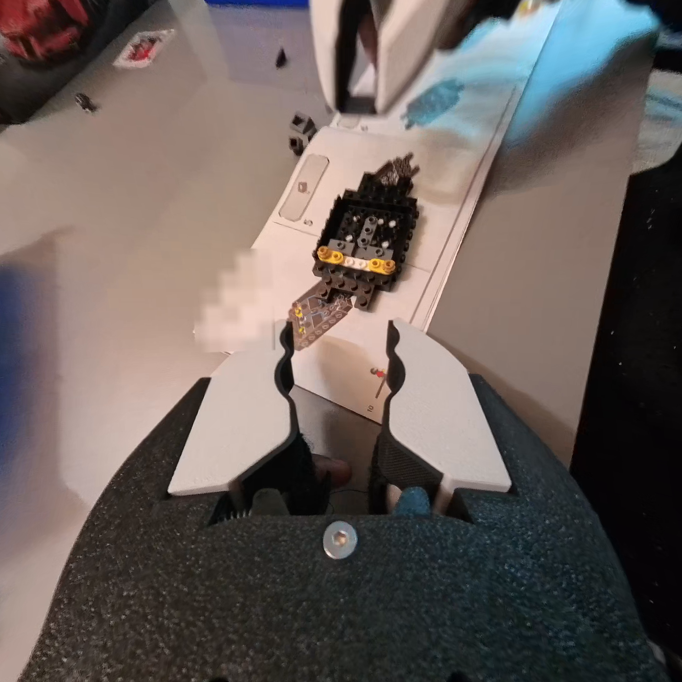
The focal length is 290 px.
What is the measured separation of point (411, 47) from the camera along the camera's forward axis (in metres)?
0.112

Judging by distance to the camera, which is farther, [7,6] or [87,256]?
[7,6]

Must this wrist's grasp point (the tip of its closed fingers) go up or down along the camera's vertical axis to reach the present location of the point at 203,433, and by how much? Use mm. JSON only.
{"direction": "down", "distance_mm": 32}

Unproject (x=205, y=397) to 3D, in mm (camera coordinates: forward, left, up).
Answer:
(85, 40, -17)

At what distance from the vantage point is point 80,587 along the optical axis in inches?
1.89

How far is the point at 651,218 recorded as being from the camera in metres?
0.162

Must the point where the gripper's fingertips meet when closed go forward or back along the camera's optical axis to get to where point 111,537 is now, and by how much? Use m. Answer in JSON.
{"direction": "back", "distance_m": 0.090}

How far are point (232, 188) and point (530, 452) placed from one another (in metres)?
0.250

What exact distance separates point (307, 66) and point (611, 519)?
15.37 inches

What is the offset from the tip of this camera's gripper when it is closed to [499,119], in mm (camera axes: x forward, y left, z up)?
(62, -114, 151)

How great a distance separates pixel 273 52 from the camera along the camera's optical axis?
0.935 feet

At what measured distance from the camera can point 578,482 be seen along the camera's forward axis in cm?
12.5

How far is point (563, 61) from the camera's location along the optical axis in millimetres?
218

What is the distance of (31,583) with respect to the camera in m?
0.140

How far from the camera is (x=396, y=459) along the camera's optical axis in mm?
71

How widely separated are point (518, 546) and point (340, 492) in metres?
0.096

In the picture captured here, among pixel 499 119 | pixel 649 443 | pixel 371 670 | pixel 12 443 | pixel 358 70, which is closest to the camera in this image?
pixel 371 670

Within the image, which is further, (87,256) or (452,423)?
(87,256)

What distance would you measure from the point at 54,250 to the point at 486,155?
0.334 m

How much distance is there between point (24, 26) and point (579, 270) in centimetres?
53.9

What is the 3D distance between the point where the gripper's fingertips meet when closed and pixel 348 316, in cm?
2.6

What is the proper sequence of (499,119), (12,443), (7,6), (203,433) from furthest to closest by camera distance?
(7,6)
(499,119)
(12,443)
(203,433)

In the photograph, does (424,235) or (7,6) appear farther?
(7,6)

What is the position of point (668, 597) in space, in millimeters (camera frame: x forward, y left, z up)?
(107, -122, -96)

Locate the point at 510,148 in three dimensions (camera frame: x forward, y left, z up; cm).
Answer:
(19.6, -11.6, 13.2)

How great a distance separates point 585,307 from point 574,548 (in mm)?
142

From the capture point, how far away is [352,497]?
13.4cm
